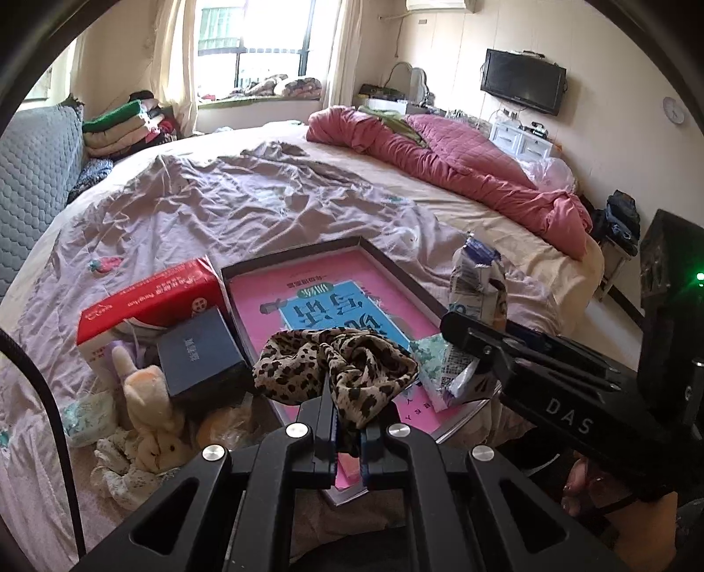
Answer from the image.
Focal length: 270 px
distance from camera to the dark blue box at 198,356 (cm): 20.4
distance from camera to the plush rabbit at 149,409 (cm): 15.2
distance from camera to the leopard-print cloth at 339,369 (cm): 10.6
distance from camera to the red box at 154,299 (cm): 21.6
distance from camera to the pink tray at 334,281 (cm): 37.4
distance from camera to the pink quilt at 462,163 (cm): 75.0
